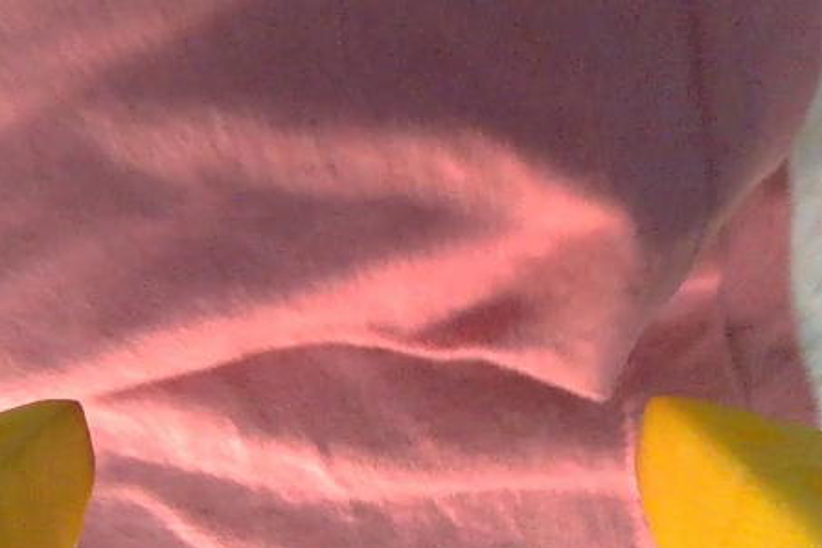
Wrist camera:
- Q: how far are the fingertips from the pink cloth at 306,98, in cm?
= 5.6
